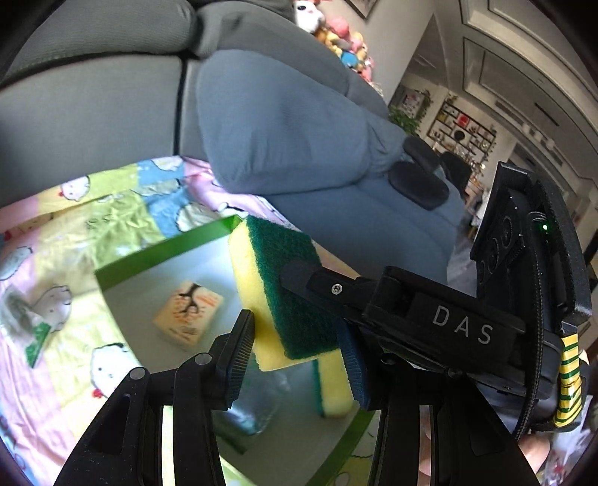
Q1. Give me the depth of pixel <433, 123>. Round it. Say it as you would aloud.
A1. three hundred three centimetres

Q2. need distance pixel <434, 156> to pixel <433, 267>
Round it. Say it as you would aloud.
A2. ninety-nine centimetres

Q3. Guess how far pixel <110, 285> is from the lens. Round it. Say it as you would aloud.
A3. eighteen centimetres

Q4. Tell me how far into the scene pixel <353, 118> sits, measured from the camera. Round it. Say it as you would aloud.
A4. sixty-seven centimetres

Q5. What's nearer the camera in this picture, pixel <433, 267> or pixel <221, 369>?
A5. pixel <221, 369>

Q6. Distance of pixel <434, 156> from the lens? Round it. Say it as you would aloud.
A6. one hundred seventeen centimetres

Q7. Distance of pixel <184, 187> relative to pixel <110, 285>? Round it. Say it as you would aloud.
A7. thirty-three centimetres

